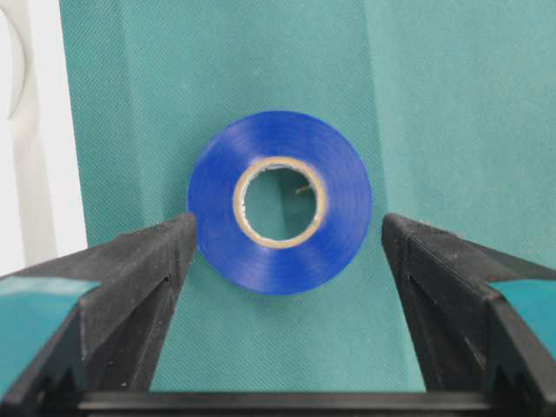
The surface at (527, 109) vs the surface at (146, 307): is the first one farther from the camera? Answer in JSON. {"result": true}
From the camera, how far is the surface at (90, 181), in centimeters? Answer in JSON. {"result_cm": 24}
Report the depth value at the surface at (82, 118). Measure in centimeters. Answer in JSON. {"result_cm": 24}
Which has the lower depth value, the surface at (301, 384) or the surface at (463, 326)? Answer in JSON. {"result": "surface at (463, 326)"}
Give me the depth of the surface at (274, 386). Measure in centimeters. Answer in JSON. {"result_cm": 24}
Estimate the distance that separates the surface at (301, 384) and the surface at (82, 118). Measure in centimeters. Answer in JSON. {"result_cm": 15}
How distant is the surface at (146, 307) from the surface at (463, 326), in centimeters? Answer in JSON. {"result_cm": 8}
